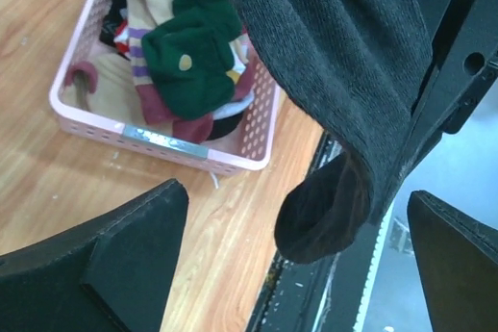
From the fingertips, the distance to the basket located at (80,121) comes to 0.280 m.
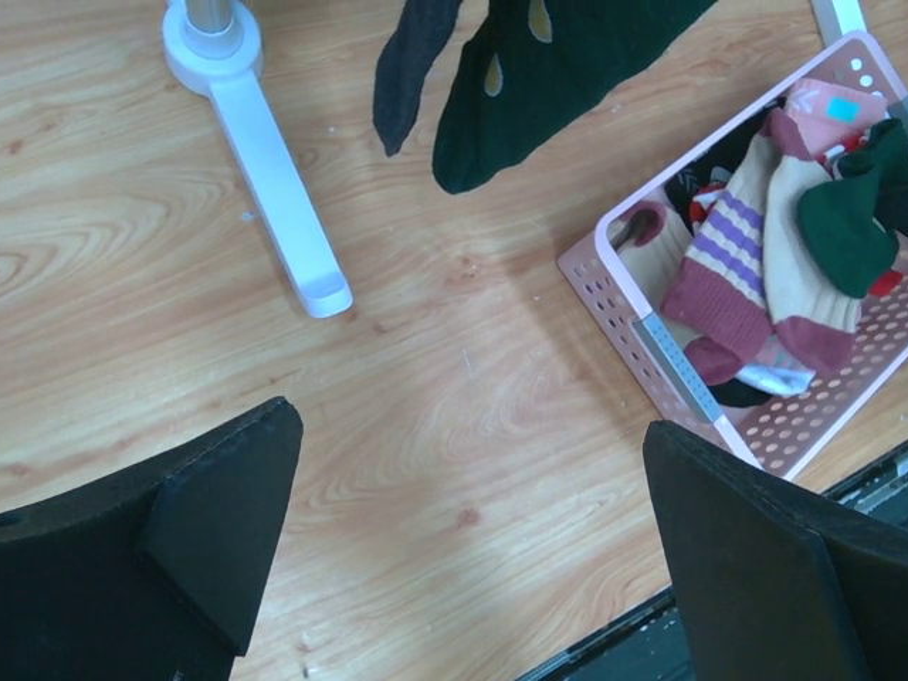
From the fingertips, the distance to the basket located at (778,433) comes to 0.361 m.
